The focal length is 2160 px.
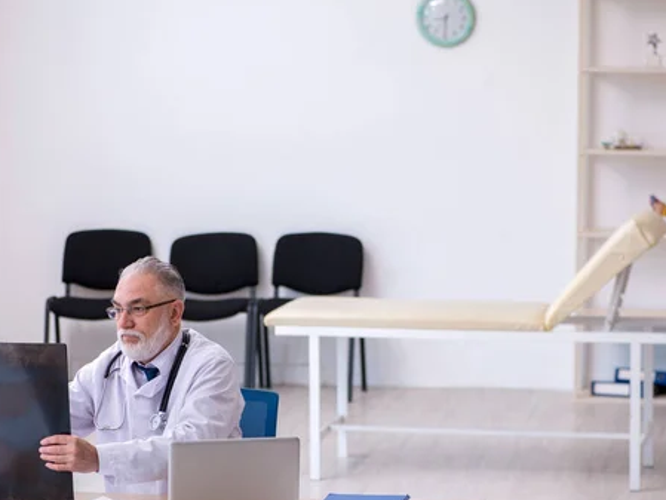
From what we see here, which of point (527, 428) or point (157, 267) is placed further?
point (527, 428)

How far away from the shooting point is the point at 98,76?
12.0 m

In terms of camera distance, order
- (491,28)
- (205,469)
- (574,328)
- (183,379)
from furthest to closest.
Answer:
(491,28) → (574,328) → (183,379) → (205,469)

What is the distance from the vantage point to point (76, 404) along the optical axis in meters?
5.64

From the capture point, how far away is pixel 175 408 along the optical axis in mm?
5372

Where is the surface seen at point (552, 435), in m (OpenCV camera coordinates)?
(0.90, 0.76, 8.89)

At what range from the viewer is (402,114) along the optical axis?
11611 mm

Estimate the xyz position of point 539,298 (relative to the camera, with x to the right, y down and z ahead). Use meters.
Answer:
(1.10, 0.26, 11.51)

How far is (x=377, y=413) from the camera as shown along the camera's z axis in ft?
35.4

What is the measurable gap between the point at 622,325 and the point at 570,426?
5.18 feet

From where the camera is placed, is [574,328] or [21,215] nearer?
[574,328]

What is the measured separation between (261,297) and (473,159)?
1.46m

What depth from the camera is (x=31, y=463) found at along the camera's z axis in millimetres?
4907

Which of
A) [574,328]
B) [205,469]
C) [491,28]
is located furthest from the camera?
[491,28]

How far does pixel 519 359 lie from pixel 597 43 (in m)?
1.76

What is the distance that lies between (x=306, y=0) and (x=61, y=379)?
7.09 metres

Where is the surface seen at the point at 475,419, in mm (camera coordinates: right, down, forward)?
(698, 829, 10588)

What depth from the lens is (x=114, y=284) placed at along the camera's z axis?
39.1 feet

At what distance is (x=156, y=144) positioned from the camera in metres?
12.0

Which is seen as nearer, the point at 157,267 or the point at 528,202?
the point at 157,267

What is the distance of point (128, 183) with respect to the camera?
1210 centimetres

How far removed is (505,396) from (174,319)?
609cm

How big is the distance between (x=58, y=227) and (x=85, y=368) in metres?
6.68
